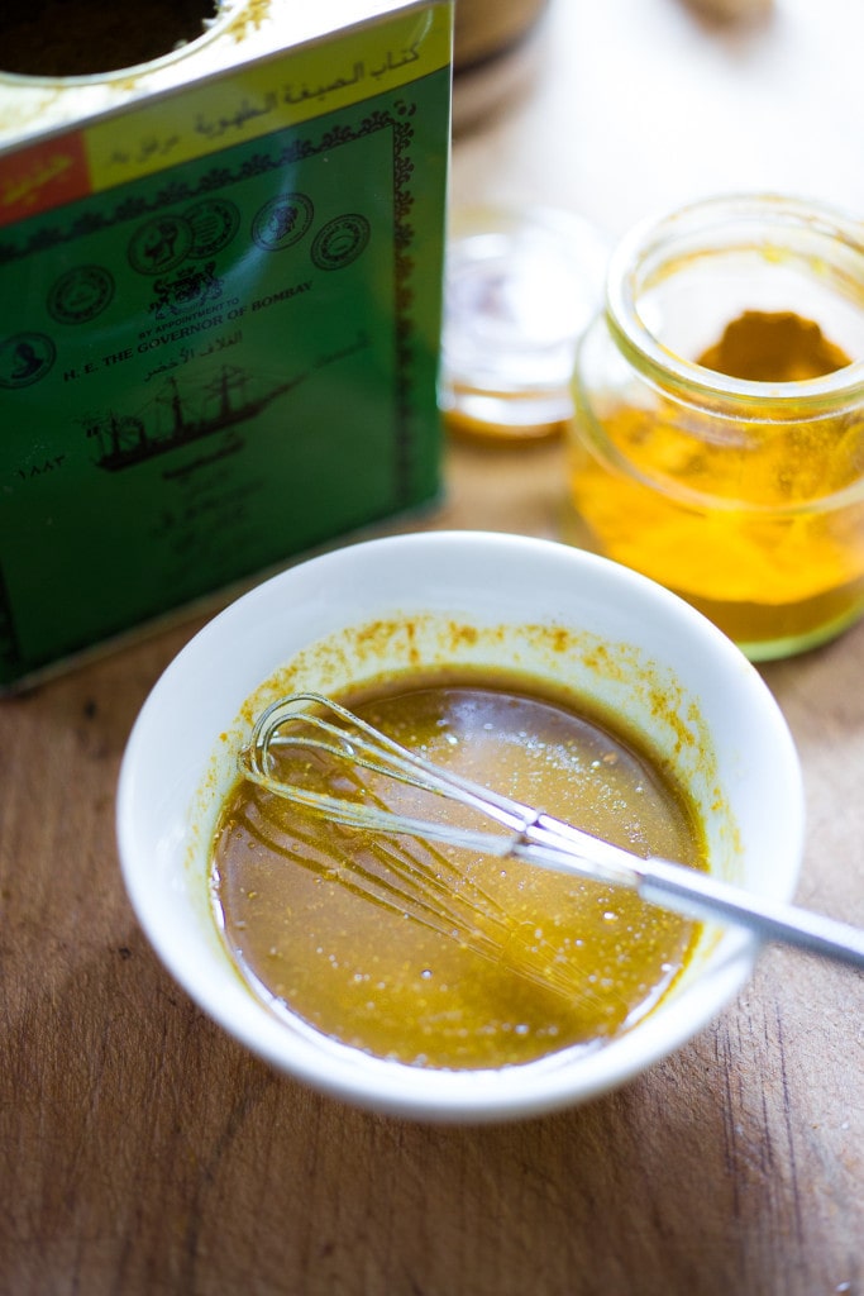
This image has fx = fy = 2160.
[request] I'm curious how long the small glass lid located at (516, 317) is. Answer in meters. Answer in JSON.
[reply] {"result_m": 0.06}
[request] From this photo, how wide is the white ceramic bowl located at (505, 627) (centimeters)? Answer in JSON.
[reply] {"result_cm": 13}
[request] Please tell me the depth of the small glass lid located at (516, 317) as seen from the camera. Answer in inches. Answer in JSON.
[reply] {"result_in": 21}
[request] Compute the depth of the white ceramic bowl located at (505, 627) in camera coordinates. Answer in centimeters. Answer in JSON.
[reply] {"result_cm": 45}
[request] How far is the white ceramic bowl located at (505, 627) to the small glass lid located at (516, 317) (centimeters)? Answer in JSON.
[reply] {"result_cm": 12}
